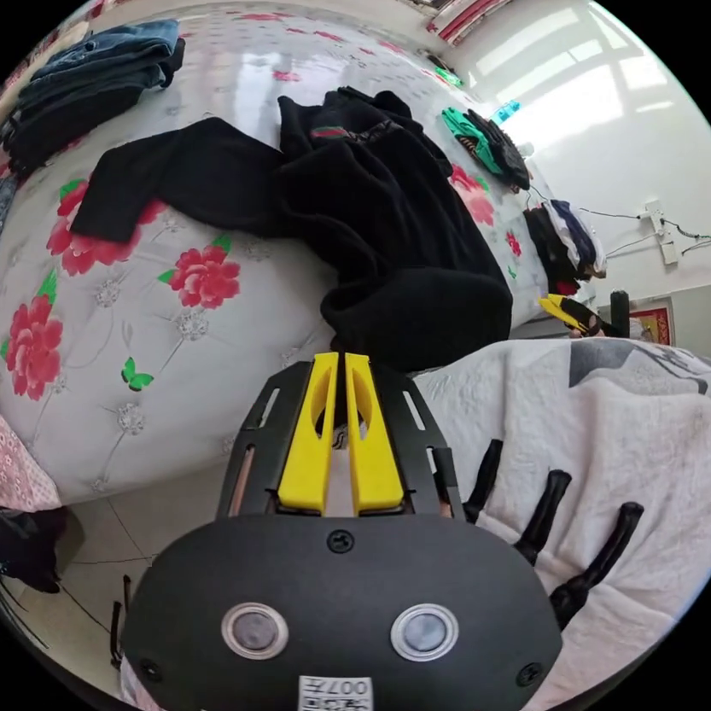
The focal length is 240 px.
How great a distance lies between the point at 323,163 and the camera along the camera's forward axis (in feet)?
0.761

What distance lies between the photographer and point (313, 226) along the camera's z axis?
271mm

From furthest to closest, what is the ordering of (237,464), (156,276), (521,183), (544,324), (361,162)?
(544,324) → (521,183) → (361,162) → (156,276) → (237,464)

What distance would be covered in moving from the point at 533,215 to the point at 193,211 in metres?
1.001

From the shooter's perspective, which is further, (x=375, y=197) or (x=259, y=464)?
(x=375, y=197)

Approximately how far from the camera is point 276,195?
255mm

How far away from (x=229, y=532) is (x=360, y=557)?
1.27 inches

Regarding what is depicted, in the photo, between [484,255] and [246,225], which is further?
[484,255]

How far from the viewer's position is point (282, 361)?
257 mm

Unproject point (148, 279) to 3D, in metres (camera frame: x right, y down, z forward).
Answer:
(-0.229, -0.085, 0.197)

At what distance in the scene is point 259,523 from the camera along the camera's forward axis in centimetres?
4.7

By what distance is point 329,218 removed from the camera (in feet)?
0.868

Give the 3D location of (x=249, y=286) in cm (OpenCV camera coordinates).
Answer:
(-12.0, -7.9, 24.9)

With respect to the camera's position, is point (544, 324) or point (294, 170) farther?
point (544, 324)

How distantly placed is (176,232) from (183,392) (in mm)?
187

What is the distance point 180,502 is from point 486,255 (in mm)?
643

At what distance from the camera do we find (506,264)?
53.0 cm

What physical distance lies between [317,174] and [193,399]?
11.49 inches

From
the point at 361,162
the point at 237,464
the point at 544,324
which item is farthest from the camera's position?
the point at 544,324

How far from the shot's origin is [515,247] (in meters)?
0.582

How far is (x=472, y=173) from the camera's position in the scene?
55.1 centimetres

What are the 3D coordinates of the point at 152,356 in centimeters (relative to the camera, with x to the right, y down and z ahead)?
(-21.0, 0.1, 19.4)

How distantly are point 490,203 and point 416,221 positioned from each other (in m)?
0.423
